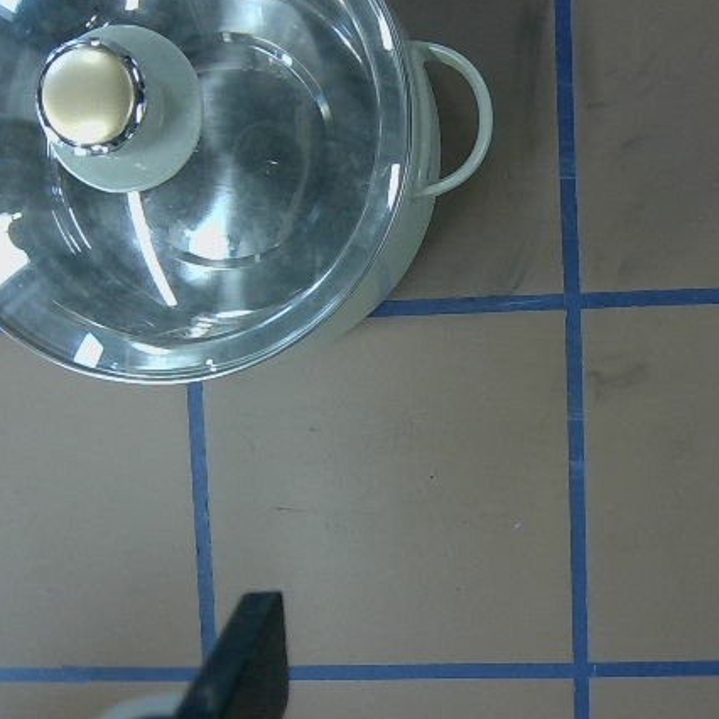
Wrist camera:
From the wrist camera view, is the lid seen at (164, 120) on the gripper's left side? (Y/N)
Y

How far forward until the jaws are level with the lid seen at (164, 120) (m)?
0.172

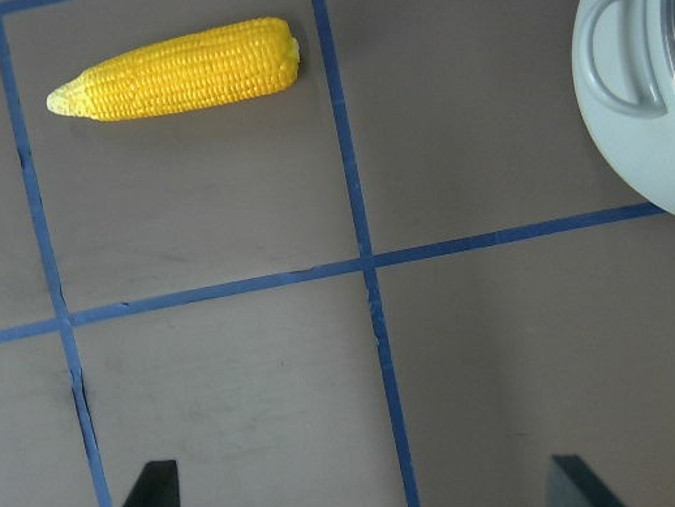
From the wrist camera view, is the corn seen at (243, 60) on the gripper's left side? (Y/N)
Y

How far forward until the jaws are level with the corn seen at (243, 60) (m)?
0.264

